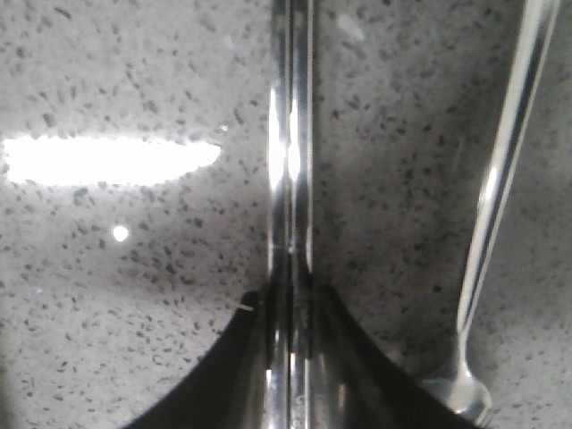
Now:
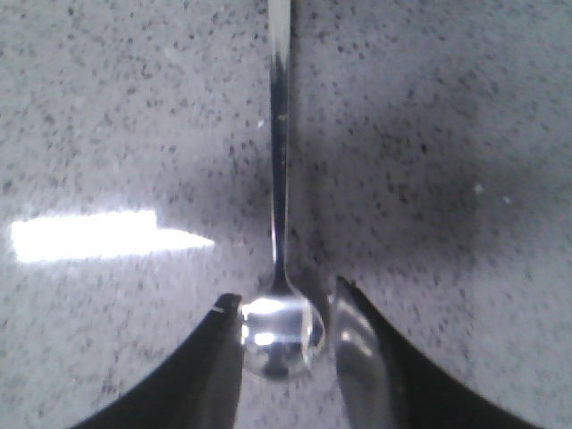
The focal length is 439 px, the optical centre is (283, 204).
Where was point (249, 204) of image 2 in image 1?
[417, 250]
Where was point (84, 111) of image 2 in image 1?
[206, 98]
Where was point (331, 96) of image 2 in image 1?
[570, 113]
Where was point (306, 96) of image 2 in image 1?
[534, 109]
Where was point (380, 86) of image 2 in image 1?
out of view
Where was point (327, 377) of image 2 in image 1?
out of view
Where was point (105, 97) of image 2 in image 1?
[239, 81]
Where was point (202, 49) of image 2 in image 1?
[398, 21]
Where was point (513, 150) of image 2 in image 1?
out of view
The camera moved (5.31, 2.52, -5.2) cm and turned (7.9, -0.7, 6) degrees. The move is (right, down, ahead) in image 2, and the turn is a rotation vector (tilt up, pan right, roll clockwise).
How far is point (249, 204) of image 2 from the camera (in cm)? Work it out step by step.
Match in image 1: (417, 250)
Lens distortion: small
Without the rotation = (417, 250) rotated by (-7.9, 0.7, -6) degrees = (433, 298)
Parallax in x = 433 - 249 = 184 px
Pixels from centre = 433 - 283 = 150 px
Depth = (focal length * move right - pixels from centre * move ahead) / parallax = (439 * 5.31 - 150 * (-5.2)) / 184 = (2331.09 - (-780)) / 184 = 3111.09 / 184 = 16.9 cm
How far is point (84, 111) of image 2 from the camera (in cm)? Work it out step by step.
Match in image 1: (206, 98)
Lens distortion: small
Without the rotation = (206, 98) rotated by (-7.9, 0.7, -6) degrees = (206, 168)
Parallax in x = 206 - 84 = 122 px
Pixels from centre = 206 - 283 = -77 px
Depth = (focal length * move right - pixels from centre * move ahead) / parallax = (439 * 5.31 - (-77) * (-5.2)) / 122 = (2331.09 - 400.4) / 122 = 1930.69 / 122 = 15.8 cm
